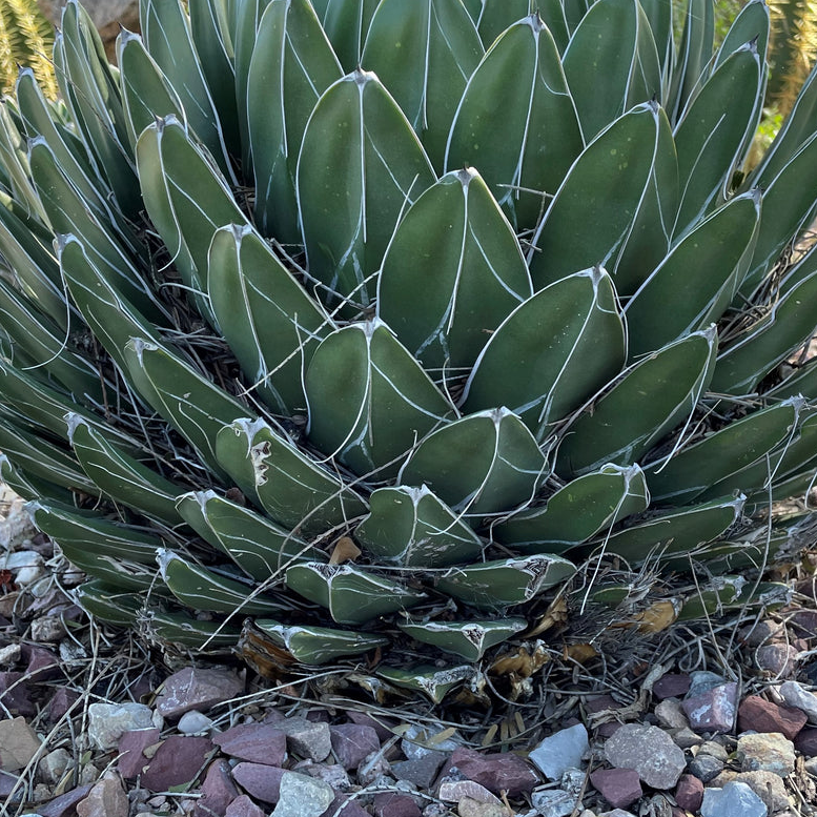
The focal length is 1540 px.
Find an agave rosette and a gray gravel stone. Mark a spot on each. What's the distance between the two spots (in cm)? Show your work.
Agave rosette: at (410, 304), depth ≈ 67.7 cm
Gray gravel stone: at (646, 755), depth ≈ 71.8 cm
Gap in the image plane ≈ 23.6 cm
Depth gap = 71.8 - 67.7 = 4.1 cm
Straight-line distance = √(gap in the image plane² + depth gap²) = √(23.6² + 4.1²) = 24.0 cm
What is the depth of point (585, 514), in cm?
67.4
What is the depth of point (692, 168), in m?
0.725
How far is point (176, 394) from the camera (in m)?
0.680
